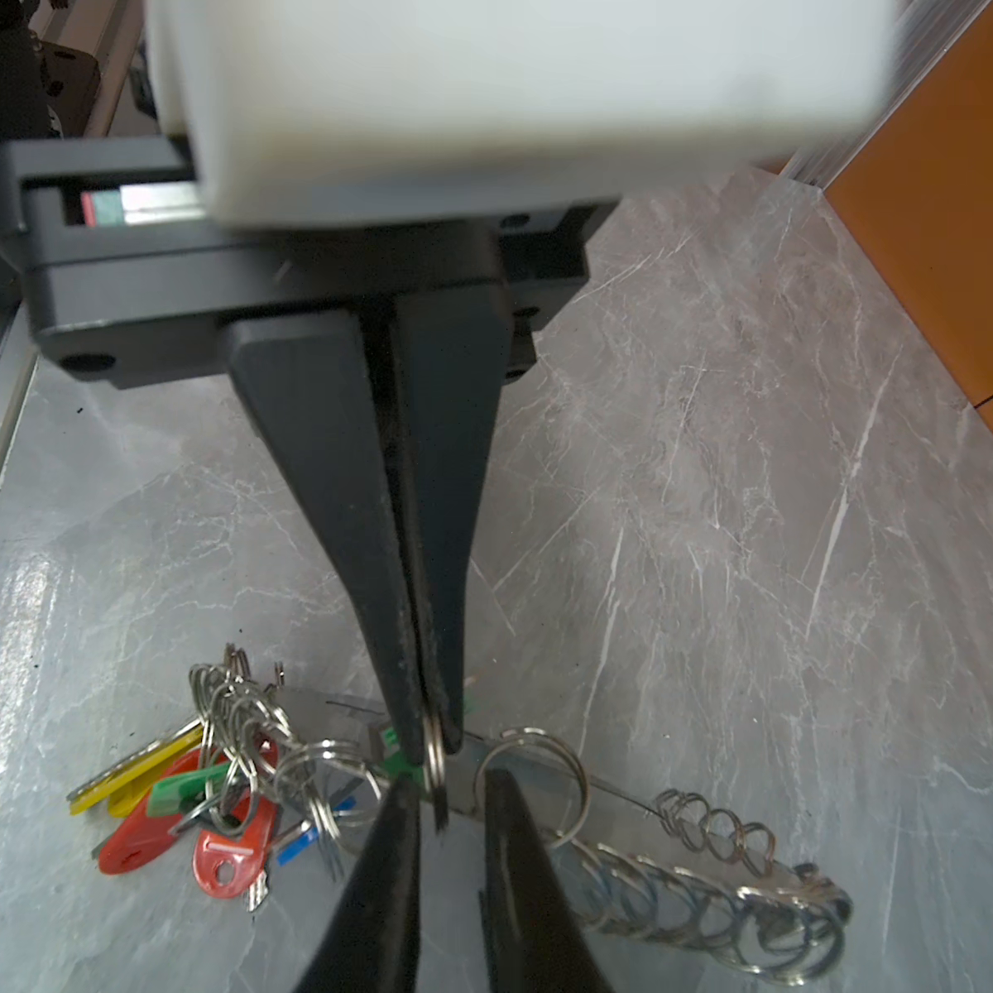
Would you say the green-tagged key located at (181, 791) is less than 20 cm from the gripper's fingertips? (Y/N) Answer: Y
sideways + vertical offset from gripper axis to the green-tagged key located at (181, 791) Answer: left 7.6 cm / down 6.0 cm
